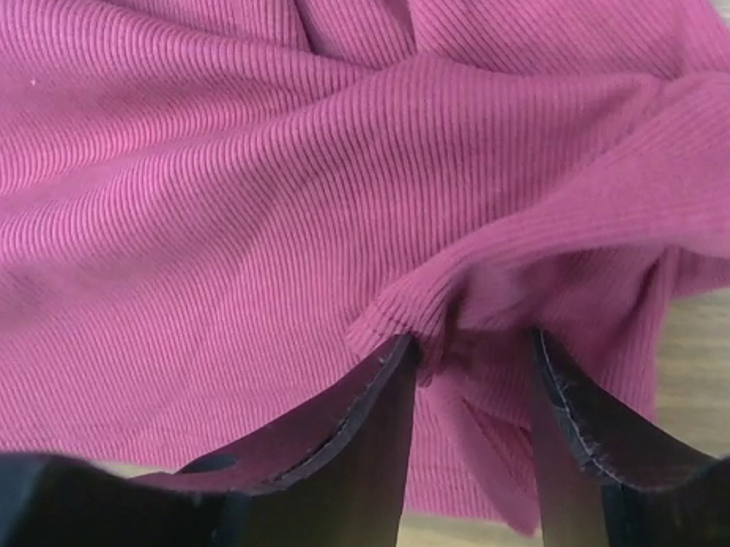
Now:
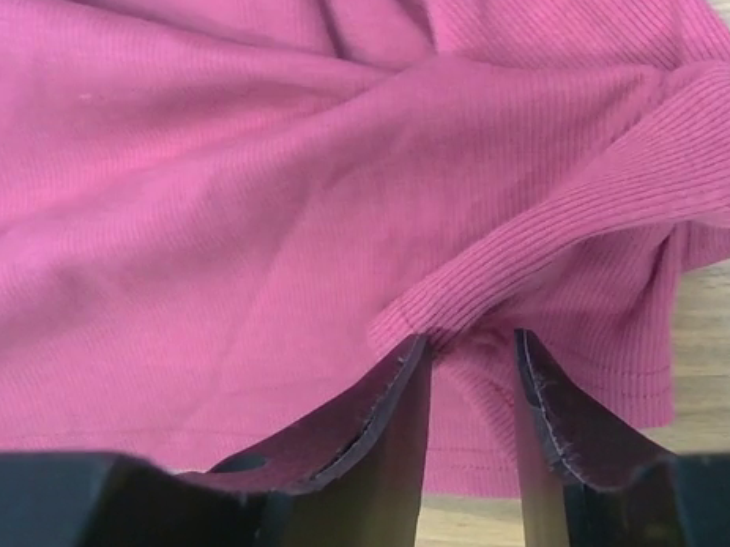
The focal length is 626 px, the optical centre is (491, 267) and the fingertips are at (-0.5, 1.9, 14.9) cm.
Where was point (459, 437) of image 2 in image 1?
[430, 454]
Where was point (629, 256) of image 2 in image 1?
[615, 278]
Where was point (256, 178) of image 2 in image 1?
[219, 178]
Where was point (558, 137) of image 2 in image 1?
[545, 148]
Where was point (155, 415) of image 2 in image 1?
[122, 412]
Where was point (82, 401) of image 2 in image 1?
[47, 395]
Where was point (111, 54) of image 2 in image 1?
[61, 37]
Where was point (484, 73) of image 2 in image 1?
[468, 76]
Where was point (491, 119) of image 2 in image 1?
[473, 125]
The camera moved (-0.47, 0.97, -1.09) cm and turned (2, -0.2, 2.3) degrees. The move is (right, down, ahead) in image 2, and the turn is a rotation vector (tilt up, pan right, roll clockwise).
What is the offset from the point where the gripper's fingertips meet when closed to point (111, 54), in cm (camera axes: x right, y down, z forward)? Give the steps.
Same point in image 1: (61, 37)
Lens distortion: small
With the camera's turn undone = (61, 37) rotated by (-2, 0.2, -2.3) degrees = (61, 79)
Parallax in x = 61 − 111 = -50 px
Pixels from centre = 61 − 491 = -430 px
Depth = (focal length × move right − pixels from centre × move ahead) / parallax = (626 × (-0.47) − (-430) × (-1.09)) / (-50) = (-294.22 − 468.7) / (-50) = -762.92 / (-50) = 15.3 cm
Right of the camera ≈ -9.5 cm
Down from the camera ≈ -5.3 cm
From the fingertips = (right, down, depth) − fingertips = (-9.5, -5.3, 15.3) − (-0.5, 1.9, 14.9) = (-9.0, -7.2, 0.4) cm
Would closing now pinch that exact spot? no
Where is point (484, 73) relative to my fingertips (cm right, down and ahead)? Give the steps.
Same point in image 1: (468, 76)
Lens distortion: small
With the camera's turn undone = (468, 76) rotated by (-2, 0.2, -2.3) degrees = (463, 101)
Parallax in y = 101 − 73 = 28 px
Pixels from centre = 101 − 267 = -166 px
Depth = (focal length × move down − pixels from centre × move ahead) / parallax = (626 × 0.97 − (-166) × (-1.09)) / 28 = (607.22 − 180.94) / 28 = 426.28 / 28 = 15.2 cm
Right of the camera = (x − centre x) × depth / focal length = (484 − 491) × 15.2 / 626 = -0.2 cm
Down from the camera = (y − centre y) × depth / focal length = (73 − 267) × 15.2 / 626 = -4.7 cm
From the fingertips = (right, down, depth) − fingertips = (-0.2, -4.7, 15.2) − (-0.5, 1.9, 14.9) = (0.3, -6.6, 0.3) cm
Would closing now pinch that exact spot? no
